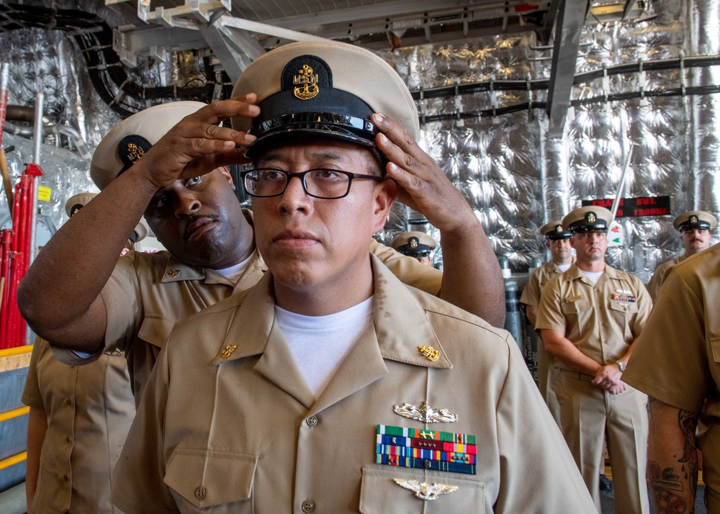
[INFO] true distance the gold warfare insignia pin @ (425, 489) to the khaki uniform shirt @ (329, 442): 4.7 in.
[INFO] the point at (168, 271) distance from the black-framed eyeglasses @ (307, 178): 15.2 in.
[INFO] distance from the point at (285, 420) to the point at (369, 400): 3.9 in.
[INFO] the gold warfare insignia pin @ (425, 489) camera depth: 28.9 in.
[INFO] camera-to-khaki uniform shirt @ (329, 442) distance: 29.2 in.
